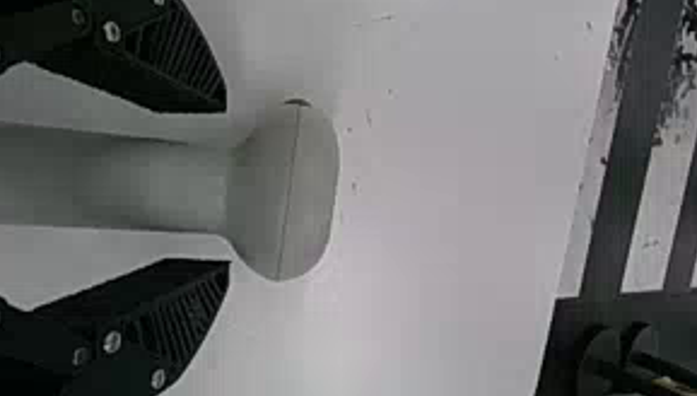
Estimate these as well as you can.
Camera-to-point (676, 131) range? [feet] Number only. 6.8
What distance is point (613, 148) from the camera at? [feet] Number only. 5.9
Measure the straight-line distance from point (411, 165) to point (649, 213). [feet] Number only. 7.1
Distance from point (613, 148) to point (10, 117)? [feet] Number only. 6.4
